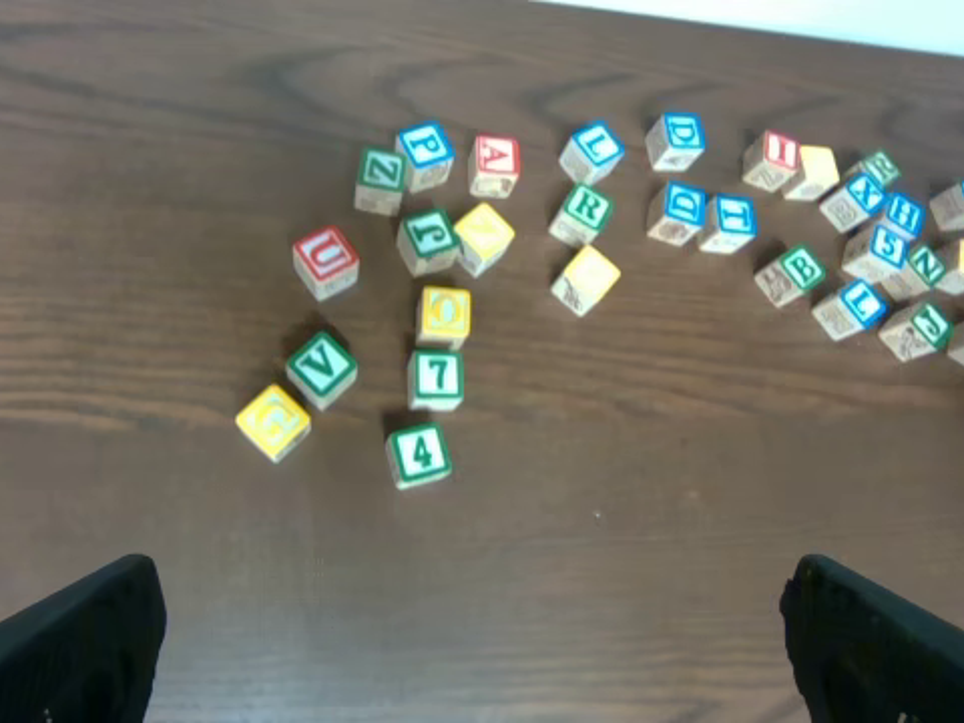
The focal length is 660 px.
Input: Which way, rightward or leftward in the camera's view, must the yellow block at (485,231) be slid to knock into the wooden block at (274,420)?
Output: Leftward
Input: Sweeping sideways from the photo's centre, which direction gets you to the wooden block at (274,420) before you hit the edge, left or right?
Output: Left
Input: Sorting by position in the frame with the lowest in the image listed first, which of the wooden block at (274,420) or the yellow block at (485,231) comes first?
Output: The wooden block
